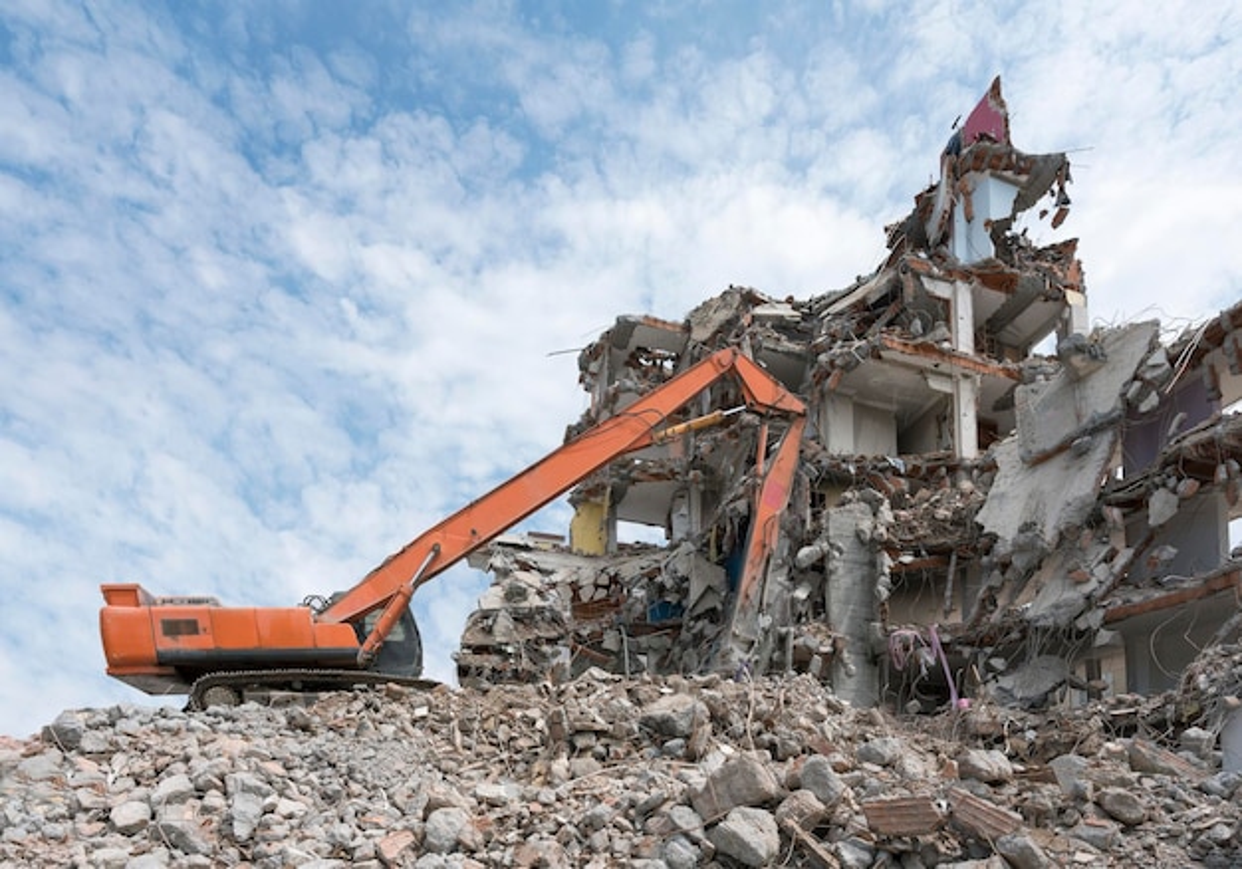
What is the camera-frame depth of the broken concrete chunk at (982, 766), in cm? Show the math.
Opposite edges: (957, 765), (1012, 769)
True size across the view ≈ 35.6 cm
Size in pixels = √((1012 - 957)² + (769 - 765)²) = 55 px
Focal length ≈ 1120 px
Depth = focal length × true size / size in pixels = 1120 × 35.6 / 55 = 724.9 cm
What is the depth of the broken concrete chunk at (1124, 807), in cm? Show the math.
Opposite edges: (1097, 794), (1146, 819)
True size across the view ≈ 32.5 cm
Size in pixels = √((1146 - 1097)² + (819 - 794)²) = 55 px
Depth = focal length × true size / size in pixels = 1120 × 32.5 / 55 = 661.8 cm
